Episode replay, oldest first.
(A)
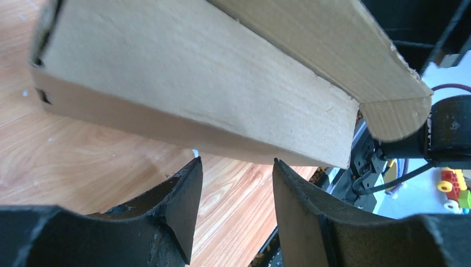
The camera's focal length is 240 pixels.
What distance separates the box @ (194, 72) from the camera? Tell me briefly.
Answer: Looks like 4 inches.
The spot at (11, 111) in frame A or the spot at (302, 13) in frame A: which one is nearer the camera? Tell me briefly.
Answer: That's the spot at (302, 13) in frame A.
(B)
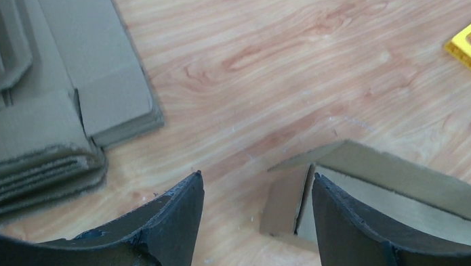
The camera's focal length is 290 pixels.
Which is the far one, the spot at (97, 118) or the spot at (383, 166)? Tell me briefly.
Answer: I'd go with the spot at (97, 118).
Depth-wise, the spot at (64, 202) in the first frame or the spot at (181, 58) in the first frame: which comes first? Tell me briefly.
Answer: The spot at (181, 58) in the first frame, by the look of it.
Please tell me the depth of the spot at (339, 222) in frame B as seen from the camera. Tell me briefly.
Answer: About 4 inches from the camera.
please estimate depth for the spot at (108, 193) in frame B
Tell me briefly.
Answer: I'd say 10 inches.
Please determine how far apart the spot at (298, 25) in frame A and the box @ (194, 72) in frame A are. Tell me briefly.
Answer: I'd say 2 inches.
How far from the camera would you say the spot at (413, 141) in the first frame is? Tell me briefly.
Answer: I'd estimate 13 inches.
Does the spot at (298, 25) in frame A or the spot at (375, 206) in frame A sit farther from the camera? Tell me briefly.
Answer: Looks like the spot at (375, 206) in frame A.
